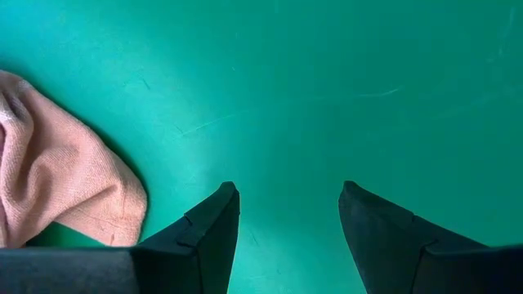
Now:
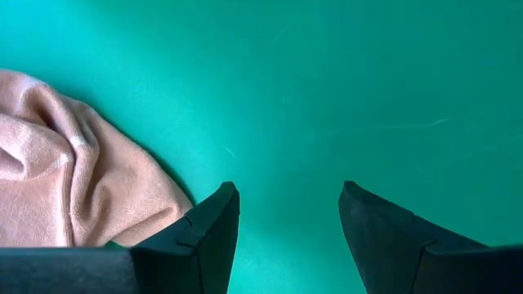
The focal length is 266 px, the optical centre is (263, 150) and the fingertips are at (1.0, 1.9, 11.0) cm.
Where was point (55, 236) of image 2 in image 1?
out of view
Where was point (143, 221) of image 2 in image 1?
[86, 200]
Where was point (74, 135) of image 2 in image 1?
[0, 109]
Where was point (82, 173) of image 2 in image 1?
[12, 151]
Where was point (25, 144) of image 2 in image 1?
out of view
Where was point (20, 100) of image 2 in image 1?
out of view
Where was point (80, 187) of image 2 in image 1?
[10, 166]
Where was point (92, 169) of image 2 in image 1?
[25, 147]
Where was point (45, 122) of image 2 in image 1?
out of view
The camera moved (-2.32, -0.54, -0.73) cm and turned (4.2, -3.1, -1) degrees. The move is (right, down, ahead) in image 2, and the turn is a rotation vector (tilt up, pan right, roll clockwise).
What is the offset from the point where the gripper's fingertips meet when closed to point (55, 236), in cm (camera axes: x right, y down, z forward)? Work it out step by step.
Same point in image 1: out of view, so can't triangulate
Depth by eye ~ 16.8 cm
Right of the camera ~ -13.3 cm
Down from the camera ~ 5.5 cm
From the fingertips = (right, down, depth) - fingertips = (-13.3, 5.5, 16.8) - (1.0, 1.9, 11.0) = (-14.3, 3.6, 5.8) cm
Is that point where the fingertips would close? no
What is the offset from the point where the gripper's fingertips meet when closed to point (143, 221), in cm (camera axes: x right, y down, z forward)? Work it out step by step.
Same point in image 1: (86, 200)
Lens distortion: small
Without the rotation = (86, 200) rotated by (-4.2, 3.1, 1) degrees = (102, 216)
Shift in x = 102 - 143 = -41 px
Pixels from centre = 102 - 263 = -161 px
Depth = (focal length * move right - pixels from centre * move ahead) / shift = (266 * (-2.32) - (-161) * (-0.73)) / (-41) = (-617.12 - 117.53) / (-41) = -734.65 / (-41) = 17.9 cm
Right of the camera ~ -8.2 cm
Down from the camera ~ 4.9 cm
From the fingertips = (right, down, depth) - fingertips = (-8.2, 4.9, 17.9) - (1.0, 1.9, 11.0) = (-9.2, 3.0, 6.9) cm
Is that point where the fingertips would close? no
